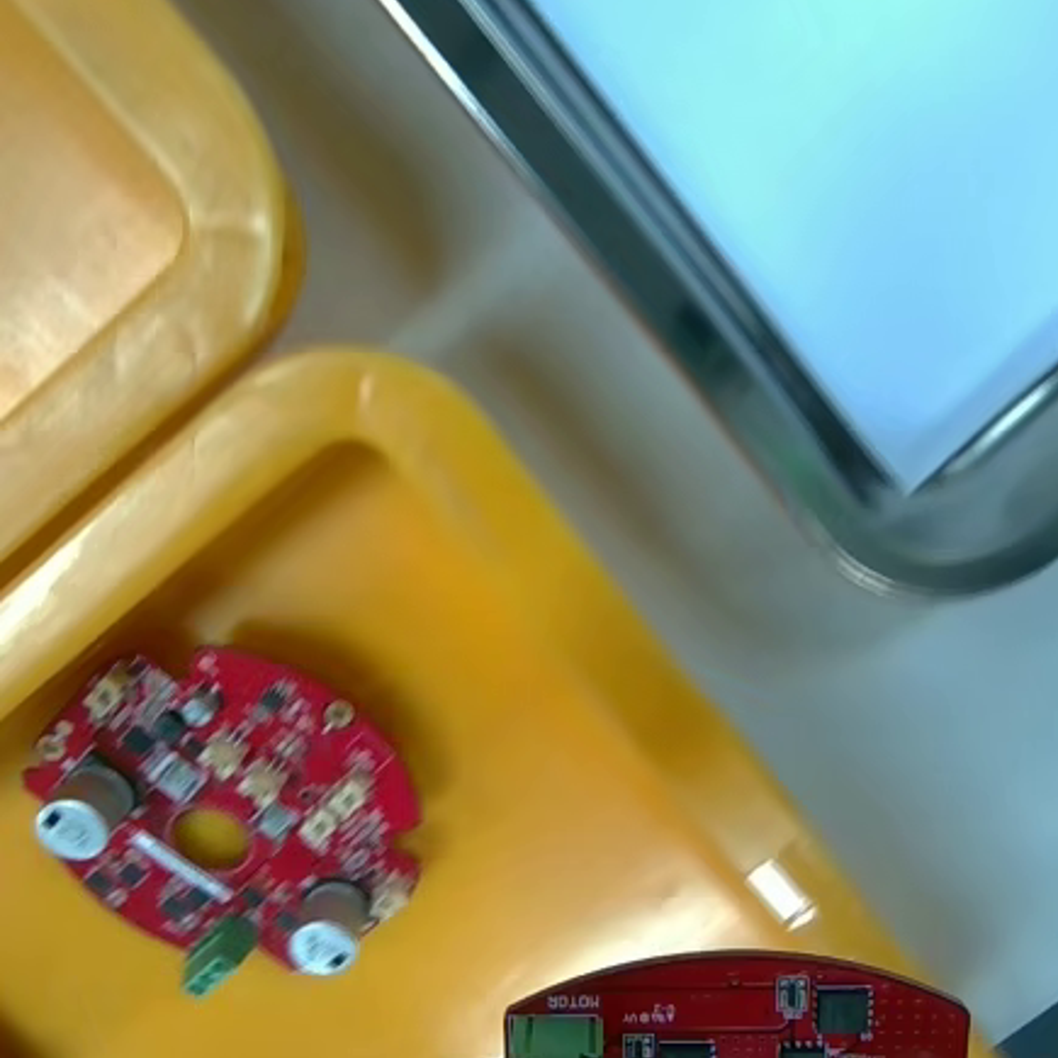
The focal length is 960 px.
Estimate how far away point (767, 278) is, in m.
0.206
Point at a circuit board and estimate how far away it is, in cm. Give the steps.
Pixel: (305, 786)
Endpoints: (88, 681), (366, 929)
Size in pixels = sqrt((366 - 88)**2 + (929 - 681)**2) = 373 px
Actual size ~ 8.6 cm
Depth = focal length * actual size / size in pixels = 960 * 8.6 / 373 = 22.1 cm
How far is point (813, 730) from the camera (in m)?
0.249
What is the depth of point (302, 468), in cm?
15.1
